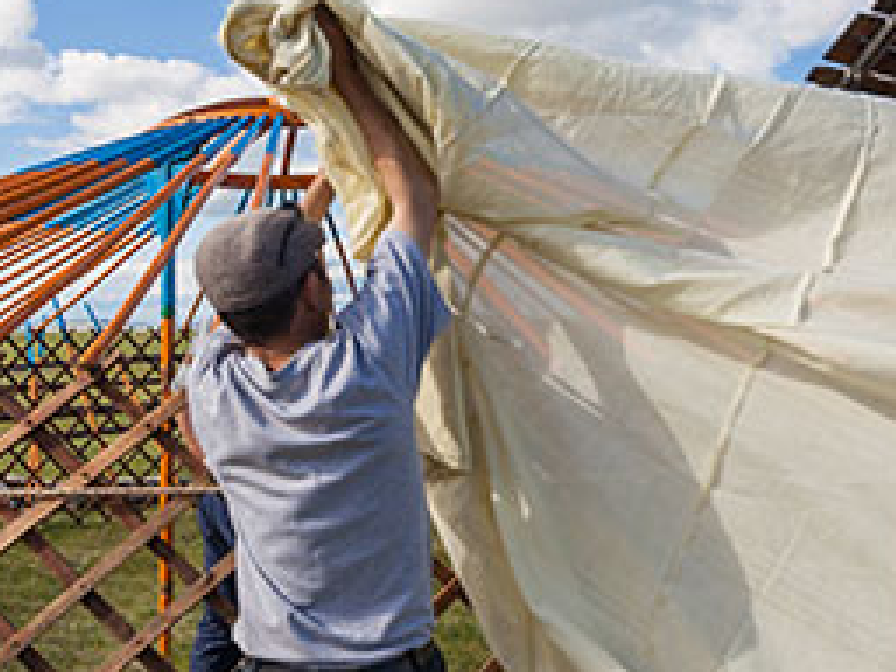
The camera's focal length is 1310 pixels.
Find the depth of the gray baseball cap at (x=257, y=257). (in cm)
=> Estimated at 200 cm.
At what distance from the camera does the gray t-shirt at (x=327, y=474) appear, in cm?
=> Maybe 203 cm.
